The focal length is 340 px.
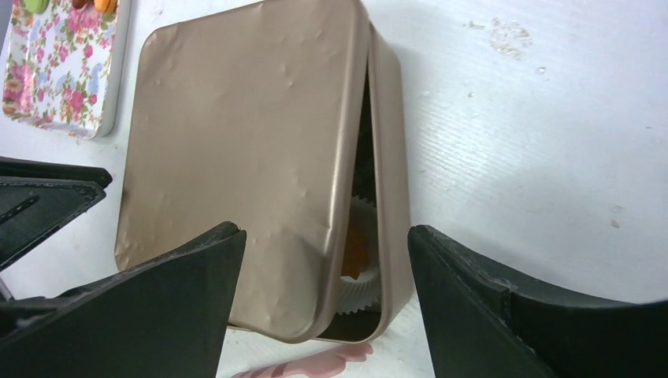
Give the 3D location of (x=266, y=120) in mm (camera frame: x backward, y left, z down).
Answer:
(-184, 35, -36)

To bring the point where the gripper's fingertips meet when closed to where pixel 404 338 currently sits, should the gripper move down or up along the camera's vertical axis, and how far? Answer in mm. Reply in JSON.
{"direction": "down", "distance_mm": 81}

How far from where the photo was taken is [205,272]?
108mm

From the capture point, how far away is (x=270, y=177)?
17.9cm

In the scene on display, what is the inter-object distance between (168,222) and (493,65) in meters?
0.22

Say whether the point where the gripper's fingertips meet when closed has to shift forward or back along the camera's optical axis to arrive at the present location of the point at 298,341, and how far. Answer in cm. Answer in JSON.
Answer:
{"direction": "forward", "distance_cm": 1.9}

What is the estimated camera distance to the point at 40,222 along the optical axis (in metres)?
0.22

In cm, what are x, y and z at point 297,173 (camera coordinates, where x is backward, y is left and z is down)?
(-17.1, 1.7, -0.8)

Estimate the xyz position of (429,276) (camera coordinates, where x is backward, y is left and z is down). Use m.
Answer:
(-0.126, -0.036, 0.032)

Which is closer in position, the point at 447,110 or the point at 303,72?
the point at 303,72

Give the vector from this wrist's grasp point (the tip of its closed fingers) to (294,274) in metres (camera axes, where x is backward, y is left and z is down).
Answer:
(-0.017, 0.015, 0.024)

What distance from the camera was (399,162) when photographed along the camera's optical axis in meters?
0.20

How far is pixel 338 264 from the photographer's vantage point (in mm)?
162

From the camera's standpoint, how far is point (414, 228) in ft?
0.48

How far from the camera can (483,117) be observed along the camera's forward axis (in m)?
0.20

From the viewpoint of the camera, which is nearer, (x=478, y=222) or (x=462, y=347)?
(x=462, y=347)

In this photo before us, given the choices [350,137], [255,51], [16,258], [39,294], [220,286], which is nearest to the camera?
[220,286]

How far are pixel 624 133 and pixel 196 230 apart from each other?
9.47 inches

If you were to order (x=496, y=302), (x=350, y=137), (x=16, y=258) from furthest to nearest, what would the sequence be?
1. (x=16, y=258)
2. (x=350, y=137)
3. (x=496, y=302)

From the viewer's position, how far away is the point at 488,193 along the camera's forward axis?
0.668 ft

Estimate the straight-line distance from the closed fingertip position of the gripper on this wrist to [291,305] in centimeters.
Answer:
4.5

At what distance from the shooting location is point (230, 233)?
135mm

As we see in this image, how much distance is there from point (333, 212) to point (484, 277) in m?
0.08

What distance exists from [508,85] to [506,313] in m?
0.17

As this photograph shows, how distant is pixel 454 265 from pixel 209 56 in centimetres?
18.6

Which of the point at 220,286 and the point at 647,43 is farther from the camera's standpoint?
the point at 647,43

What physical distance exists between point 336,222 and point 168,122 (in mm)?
140
